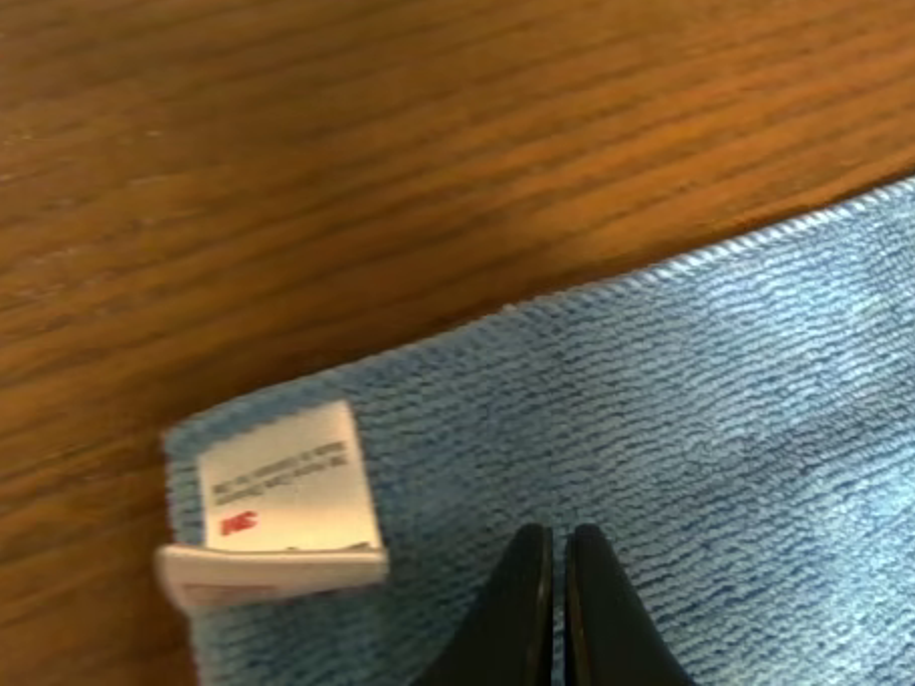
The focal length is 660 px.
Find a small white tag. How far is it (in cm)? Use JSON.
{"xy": [290, 516], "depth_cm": 9.2}
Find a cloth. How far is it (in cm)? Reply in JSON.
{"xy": [857, 413], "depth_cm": 11.3}
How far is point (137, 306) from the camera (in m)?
0.10
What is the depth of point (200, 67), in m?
0.11
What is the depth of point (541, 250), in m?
0.12
